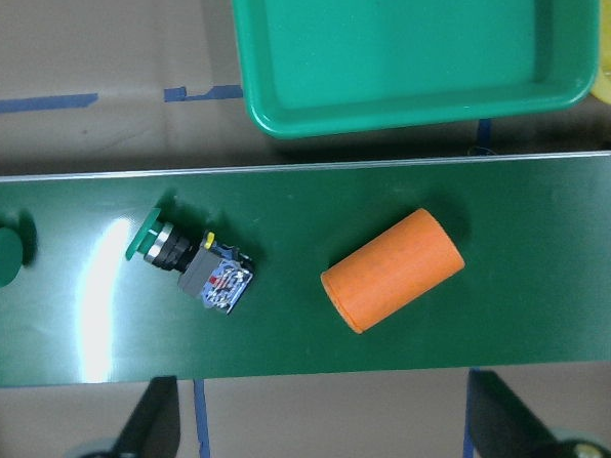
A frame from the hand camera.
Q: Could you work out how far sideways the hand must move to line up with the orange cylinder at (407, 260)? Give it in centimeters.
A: My estimate is 6.4 cm right.
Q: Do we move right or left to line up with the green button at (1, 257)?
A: Easy: left.
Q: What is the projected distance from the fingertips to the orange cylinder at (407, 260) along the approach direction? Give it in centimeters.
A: Still 14.0 cm.
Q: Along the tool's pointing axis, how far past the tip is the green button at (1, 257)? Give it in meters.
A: It's 0.144 m.
